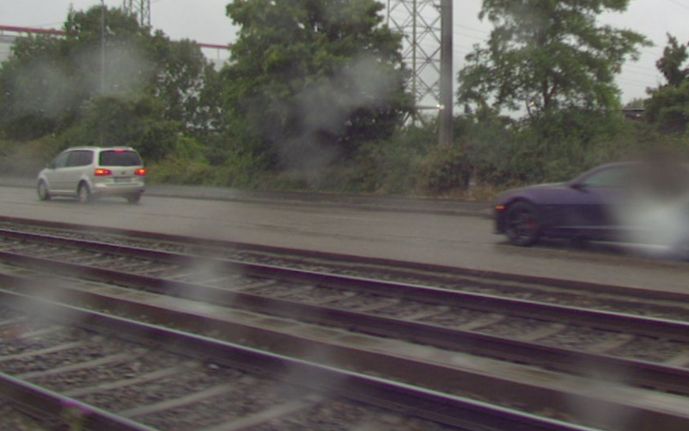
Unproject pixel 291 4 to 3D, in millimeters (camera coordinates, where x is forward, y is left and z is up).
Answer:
(30200, 1883, 7281)

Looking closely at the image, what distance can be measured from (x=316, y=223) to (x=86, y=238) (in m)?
6.01

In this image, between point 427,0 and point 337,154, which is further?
point 427,0

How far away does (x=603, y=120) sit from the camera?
2680 cm

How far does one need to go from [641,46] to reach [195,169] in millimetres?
19639

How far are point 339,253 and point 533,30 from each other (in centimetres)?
1467

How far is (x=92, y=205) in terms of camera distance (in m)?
25.0

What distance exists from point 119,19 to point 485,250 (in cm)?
4909

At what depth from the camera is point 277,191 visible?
31872 mm

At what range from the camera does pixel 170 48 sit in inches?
2291

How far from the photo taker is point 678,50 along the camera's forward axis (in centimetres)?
3698

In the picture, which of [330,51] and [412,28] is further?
[412,28]

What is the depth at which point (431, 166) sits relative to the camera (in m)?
26.4

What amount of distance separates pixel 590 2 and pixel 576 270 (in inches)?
678

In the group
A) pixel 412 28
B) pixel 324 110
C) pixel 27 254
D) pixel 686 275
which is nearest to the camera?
pixel 686 275

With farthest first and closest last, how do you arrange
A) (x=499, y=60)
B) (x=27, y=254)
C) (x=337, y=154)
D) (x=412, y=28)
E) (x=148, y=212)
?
1. (x=412, y=28)
2. (x=337, y=154)
3. (x=499, y=60)
4. (x=148, y=212)
5. (x=27, y=254)

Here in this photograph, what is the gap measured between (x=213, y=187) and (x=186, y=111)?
25685mm

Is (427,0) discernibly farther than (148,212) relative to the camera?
Yes

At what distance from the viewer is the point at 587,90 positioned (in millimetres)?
25149

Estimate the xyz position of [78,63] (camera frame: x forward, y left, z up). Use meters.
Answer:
(55.68, 16.98, 9.56)

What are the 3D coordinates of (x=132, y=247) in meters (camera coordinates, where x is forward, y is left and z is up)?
(14.36, 3.43, -0.48)

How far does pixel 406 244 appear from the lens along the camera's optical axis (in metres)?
14.6

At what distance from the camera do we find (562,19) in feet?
84.9
